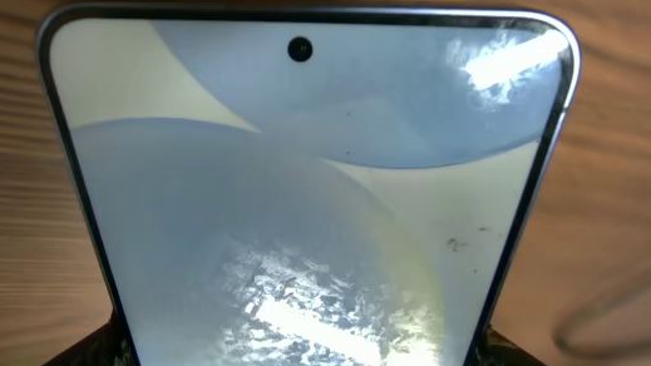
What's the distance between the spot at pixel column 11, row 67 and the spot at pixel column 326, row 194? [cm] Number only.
9
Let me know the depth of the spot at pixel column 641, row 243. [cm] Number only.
25
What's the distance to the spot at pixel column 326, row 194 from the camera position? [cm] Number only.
7
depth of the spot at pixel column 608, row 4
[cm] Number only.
13
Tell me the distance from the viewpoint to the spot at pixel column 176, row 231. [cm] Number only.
7
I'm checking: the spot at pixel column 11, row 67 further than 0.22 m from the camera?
Nope
